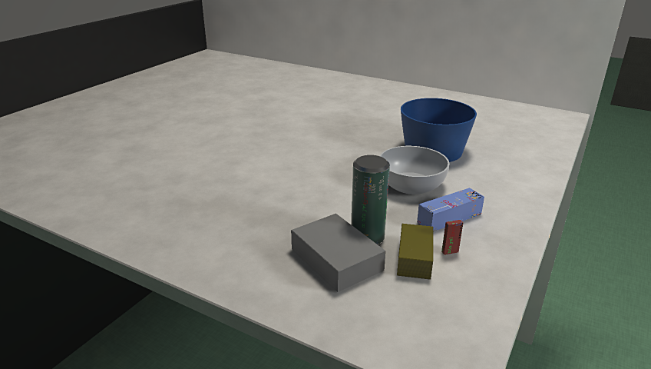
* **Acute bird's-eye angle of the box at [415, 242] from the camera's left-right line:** 80 deg
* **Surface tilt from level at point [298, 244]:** 90 deg
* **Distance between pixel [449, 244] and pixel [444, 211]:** 3 inches
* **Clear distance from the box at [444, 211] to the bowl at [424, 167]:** 2 inches
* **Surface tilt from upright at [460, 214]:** 0 deg
